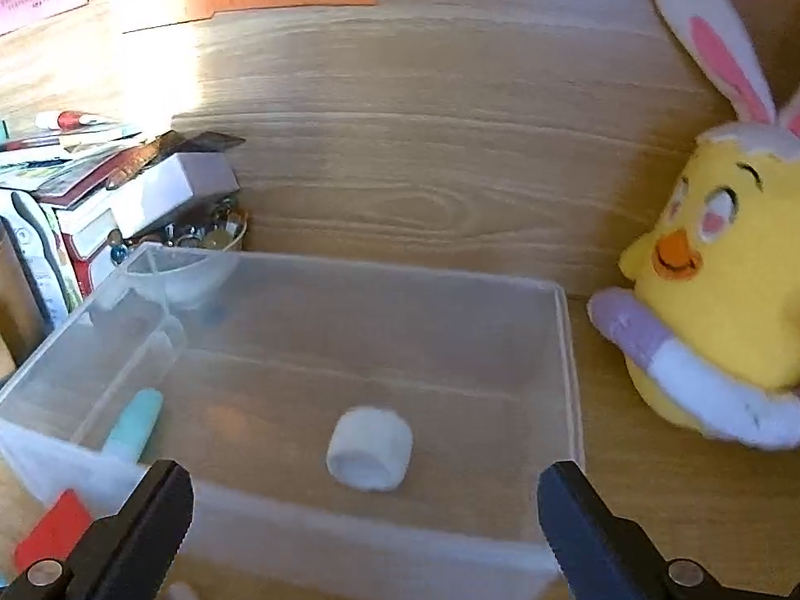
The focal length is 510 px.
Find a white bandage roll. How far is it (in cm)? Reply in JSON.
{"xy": [369, 453], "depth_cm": 22.5}
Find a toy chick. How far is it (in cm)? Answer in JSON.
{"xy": [738, 324], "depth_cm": 18.9}
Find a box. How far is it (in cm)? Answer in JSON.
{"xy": [255, 346], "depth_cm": 32.9}
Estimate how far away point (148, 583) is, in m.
0.08
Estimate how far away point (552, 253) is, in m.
0.36
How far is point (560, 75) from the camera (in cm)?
27.7
